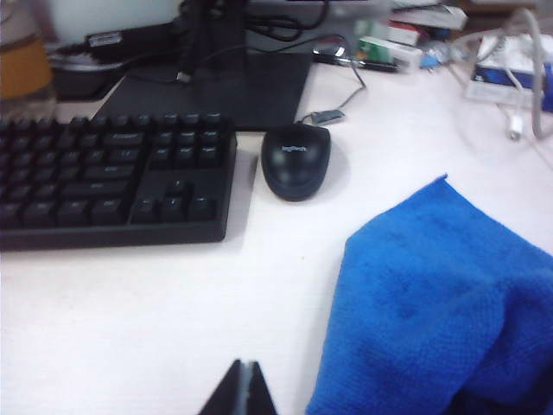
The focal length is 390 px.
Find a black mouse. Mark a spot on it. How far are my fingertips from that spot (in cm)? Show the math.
Where the fingertips would meet: pixel (245, 365), depth ≈ 9.5 cm
Black mouse: pixel (296, 149), depth ≈ 32.6 cm
Ahead = object depth - fingertip depth = 32.6 - 9.5 = 23.1 cm
Right of the fingertips ≈ 2.0 cm
Down from the fingertips ≈ -8.7 cm
Distance = √(ahead² + right² + down²) = √(23.1² + 2.0² + (-8.7)²) = 24.8 cm
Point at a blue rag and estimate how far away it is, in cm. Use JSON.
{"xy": [441, 324], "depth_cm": 16.4}
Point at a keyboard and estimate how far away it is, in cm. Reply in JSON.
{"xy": [102, 181], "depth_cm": 30.4}
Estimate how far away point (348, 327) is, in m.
0.19
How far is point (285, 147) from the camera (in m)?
0.33
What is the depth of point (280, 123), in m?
0.42
